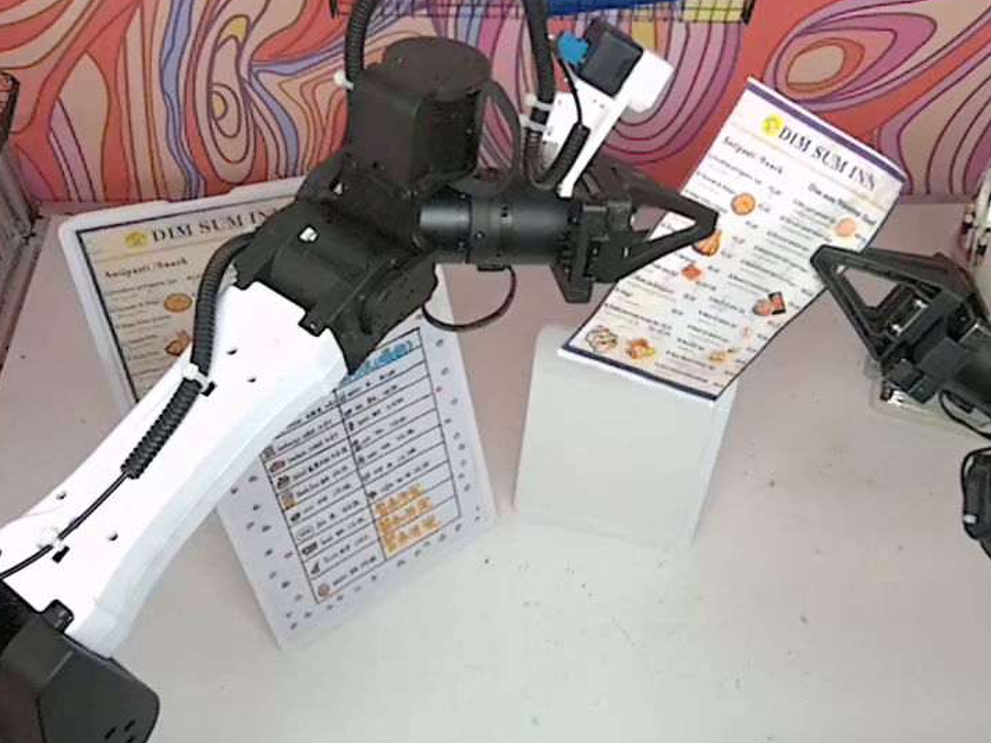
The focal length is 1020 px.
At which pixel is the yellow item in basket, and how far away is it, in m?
(702, 4), 0.855 m
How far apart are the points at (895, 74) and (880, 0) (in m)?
0.11
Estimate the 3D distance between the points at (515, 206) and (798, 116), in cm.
18.3
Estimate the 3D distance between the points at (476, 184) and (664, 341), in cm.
18.5
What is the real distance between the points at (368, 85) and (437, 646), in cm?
57.9
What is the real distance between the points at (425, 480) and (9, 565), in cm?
47.1
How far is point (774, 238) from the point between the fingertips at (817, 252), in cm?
4.0
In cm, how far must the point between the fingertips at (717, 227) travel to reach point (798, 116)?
8.1
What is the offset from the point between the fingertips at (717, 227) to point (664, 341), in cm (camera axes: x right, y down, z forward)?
-2.0, 7.1, 5.9
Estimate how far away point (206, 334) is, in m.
0.49
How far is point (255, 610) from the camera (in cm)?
84.5
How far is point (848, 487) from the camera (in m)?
0.99
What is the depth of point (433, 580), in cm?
92.6
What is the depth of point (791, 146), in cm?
61.4
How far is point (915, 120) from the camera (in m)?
1.18
